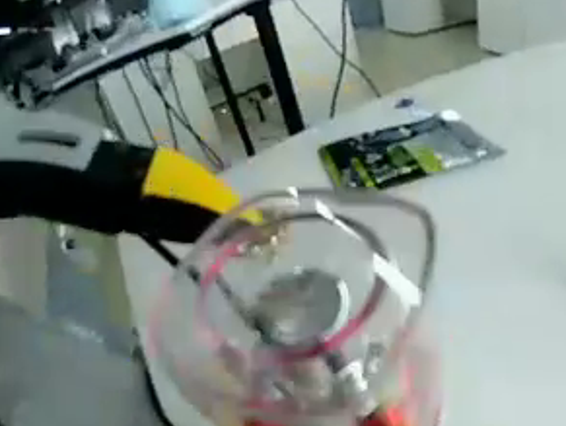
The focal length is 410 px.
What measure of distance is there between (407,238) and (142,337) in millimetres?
210

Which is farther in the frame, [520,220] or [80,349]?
[520,220]

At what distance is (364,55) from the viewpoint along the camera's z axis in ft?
10.328

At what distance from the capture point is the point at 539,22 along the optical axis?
6.875 feet

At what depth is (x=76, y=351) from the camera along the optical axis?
0.236 m

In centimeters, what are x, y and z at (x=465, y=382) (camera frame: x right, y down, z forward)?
(9.5, 8.8, 18.5)

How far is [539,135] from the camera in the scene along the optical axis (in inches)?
13.75

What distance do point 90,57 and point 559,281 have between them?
0.590 metres

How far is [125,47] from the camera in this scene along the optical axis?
43.3cm

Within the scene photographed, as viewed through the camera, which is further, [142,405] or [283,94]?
[283,94]

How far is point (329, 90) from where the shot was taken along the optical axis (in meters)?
2.026

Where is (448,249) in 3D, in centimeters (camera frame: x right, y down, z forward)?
(11.4, 2.4, 26.5)

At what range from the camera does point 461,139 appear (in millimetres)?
371

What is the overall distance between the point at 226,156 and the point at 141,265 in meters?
1.585

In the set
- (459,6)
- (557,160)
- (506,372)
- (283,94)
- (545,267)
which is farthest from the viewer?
(459,6)

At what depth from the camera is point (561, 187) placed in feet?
0.921

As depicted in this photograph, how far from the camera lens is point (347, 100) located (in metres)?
2.129

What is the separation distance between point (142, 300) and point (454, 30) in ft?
12.796

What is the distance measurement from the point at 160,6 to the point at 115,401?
1.162 ft

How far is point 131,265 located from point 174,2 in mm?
260

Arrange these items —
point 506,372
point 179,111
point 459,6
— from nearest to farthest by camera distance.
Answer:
1. point 506,372
2. point 179,111
3. point 459,6

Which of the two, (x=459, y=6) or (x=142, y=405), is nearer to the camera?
(x=142, y=405)

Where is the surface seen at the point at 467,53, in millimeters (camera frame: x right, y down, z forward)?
(1327, -1272, 2716)
